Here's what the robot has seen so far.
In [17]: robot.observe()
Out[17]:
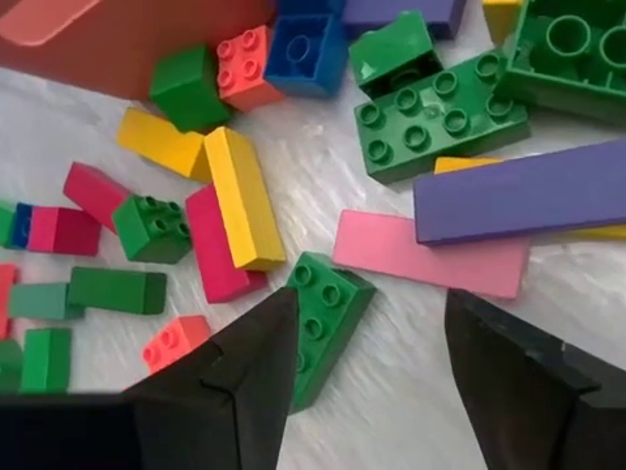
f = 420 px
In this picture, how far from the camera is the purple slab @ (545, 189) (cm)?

The camera sees the purple slab @ (545, 189) at a depth of 13.1 centimetres.

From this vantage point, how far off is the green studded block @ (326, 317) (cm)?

Relative to the camera, the green studded block @ (326, 317) sits at a depth of 17.8 centimetres.

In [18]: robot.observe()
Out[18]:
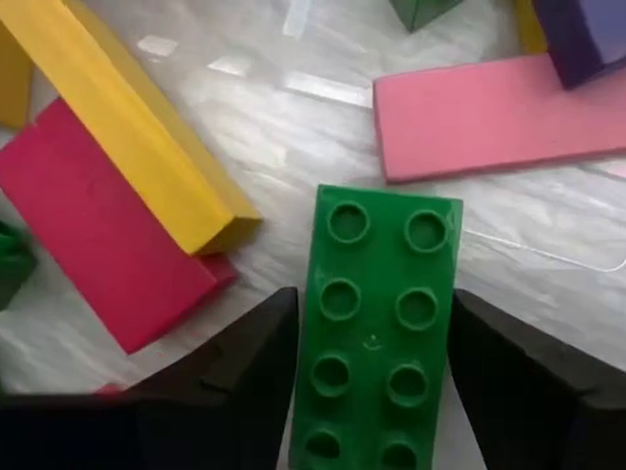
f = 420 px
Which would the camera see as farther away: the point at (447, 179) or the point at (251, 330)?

Comparing the point at (447, 179) with the point at (251, 330), the object at greater depth is the point at (447, 179).

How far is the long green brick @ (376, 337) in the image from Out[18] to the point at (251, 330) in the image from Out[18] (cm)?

A straight line from the long green brick @ (376, 337) in the image from Out[18] to the point at (251, 330) in the image from Out[18] would be 2.8 centimetres long.

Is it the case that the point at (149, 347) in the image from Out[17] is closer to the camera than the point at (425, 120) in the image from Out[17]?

no

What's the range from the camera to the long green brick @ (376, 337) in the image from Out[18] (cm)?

Relative to the camera, the long green brick @ (376, 337) in the image from Out[18] sits at a depth of 9.1 centimetres.

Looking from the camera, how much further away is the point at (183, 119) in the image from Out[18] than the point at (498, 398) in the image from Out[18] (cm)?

The distance from the camera to the point at (183, 119) in the image from Out[18] minus the distance to the point at (498, 398) in the image from Out[18] comes out to 3.4 centimetres.

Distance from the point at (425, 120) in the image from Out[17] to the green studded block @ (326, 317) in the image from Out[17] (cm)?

The straight-line distance between the green studded block @ (326, 317) in the image from Out[17] and the point at (425, 120) in the image from Out[17] is 8.9 centimetres.

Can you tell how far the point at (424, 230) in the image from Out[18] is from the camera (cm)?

The point at (424, 230) in the image from Out[18] sits 9.0 centimetres from the camera.

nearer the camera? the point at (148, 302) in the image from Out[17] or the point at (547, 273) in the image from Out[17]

Out of the point at (148, 302) in the image from Out[17] and the point at (547, 273) in the image from Out[17], closest to the camera is the point at (547, 273) in the image from Out[17].

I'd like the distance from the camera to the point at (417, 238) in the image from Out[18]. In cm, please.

The estimated depth of the point at (417, 238) in the image from Out[18] from the camera is 9.0 centimetres.

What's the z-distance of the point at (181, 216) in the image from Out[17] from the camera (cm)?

The camera is separated from the point at (181, 216) in the image from Out[17] by 25.6 centimetres.

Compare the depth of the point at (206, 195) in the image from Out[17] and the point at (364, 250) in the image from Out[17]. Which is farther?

Out of the point at (206, 195) in the image from Out[17] and the point at (364, 250) in the image from Out[17], the one further from the camera is the point at (206, 195) in the image from Out[17].

